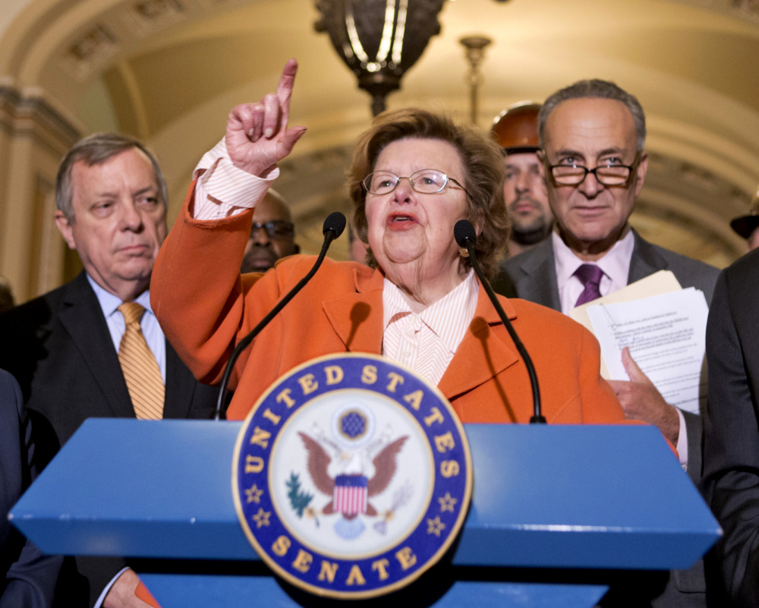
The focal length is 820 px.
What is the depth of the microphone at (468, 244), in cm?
135.4
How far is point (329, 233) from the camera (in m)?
1.302
